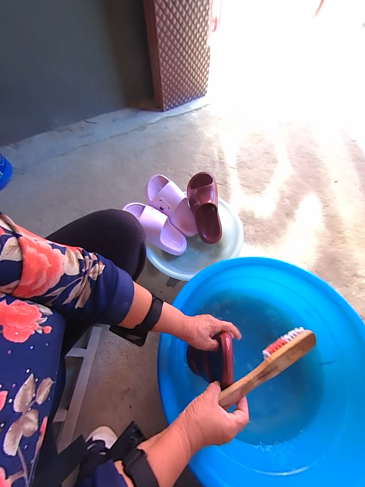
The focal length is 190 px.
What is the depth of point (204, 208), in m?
0.606
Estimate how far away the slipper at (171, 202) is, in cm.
65.9
